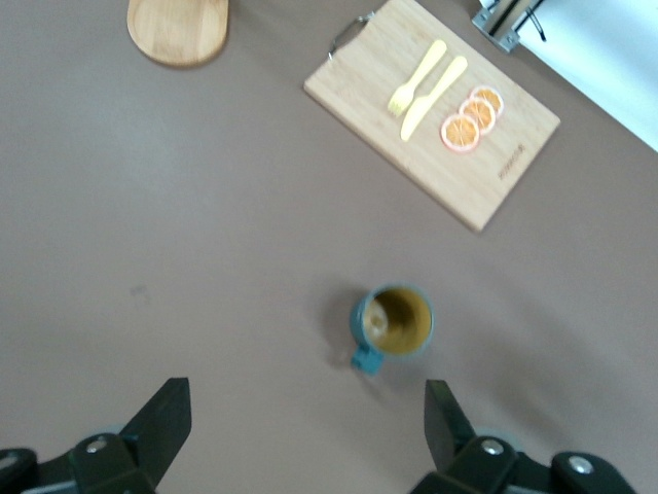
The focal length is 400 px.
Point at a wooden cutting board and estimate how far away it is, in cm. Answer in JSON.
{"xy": [370, 72], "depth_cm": 58.8}
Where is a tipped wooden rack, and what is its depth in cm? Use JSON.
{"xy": [177, 27], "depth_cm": 56.8}
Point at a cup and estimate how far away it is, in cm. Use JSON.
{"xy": [394, 325], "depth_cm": 49.7}
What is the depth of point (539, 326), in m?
0.560
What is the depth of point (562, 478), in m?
0.093
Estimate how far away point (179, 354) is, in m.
0.487
